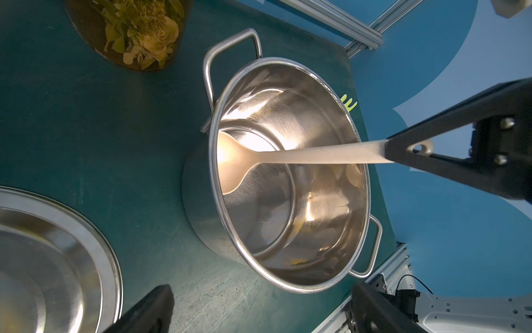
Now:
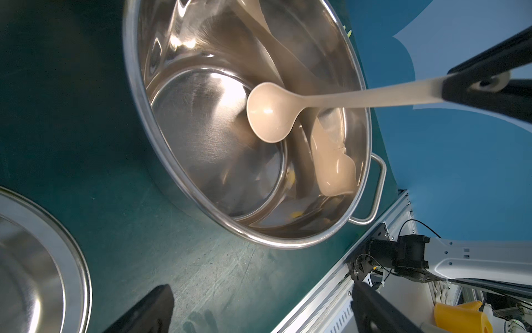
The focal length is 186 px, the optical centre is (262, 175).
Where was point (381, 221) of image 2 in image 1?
[380, 273]
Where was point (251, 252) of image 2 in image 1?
[257, 289]
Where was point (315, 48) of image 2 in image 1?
[327, 125]
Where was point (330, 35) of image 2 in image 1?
[339, 116]
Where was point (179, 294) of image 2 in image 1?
[191, 321]
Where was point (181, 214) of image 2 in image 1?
[203, 246]
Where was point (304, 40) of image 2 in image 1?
[319, 119]
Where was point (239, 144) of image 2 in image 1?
[256, 189]
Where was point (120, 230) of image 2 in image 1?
[153, 255]
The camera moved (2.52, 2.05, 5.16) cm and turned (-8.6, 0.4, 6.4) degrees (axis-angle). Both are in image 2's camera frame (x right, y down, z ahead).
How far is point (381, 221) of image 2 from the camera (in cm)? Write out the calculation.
In image 1: (380, 273)
Lens distortion: small, but non-square pixels can throw off triangulation
Estimated depth ≈ 55.8 cm
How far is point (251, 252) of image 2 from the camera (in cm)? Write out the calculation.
In image 1: (257, 289)
Lens distortion: small, but non-square pixels can throw off triangulation
Estimated depth ≈ 31.6 cm
